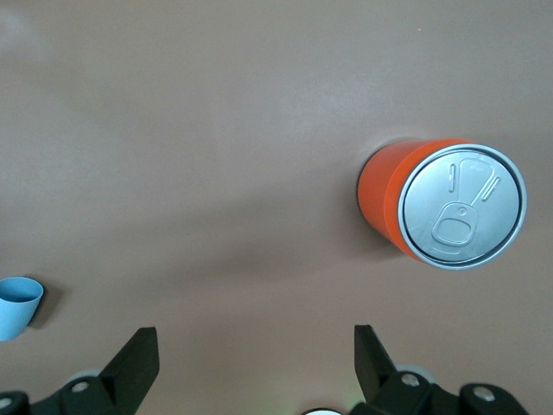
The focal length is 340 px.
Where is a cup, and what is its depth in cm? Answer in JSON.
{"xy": [22, 293], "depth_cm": 66.5}
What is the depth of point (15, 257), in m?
0.673
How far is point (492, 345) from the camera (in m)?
0.680
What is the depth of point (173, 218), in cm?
64.8
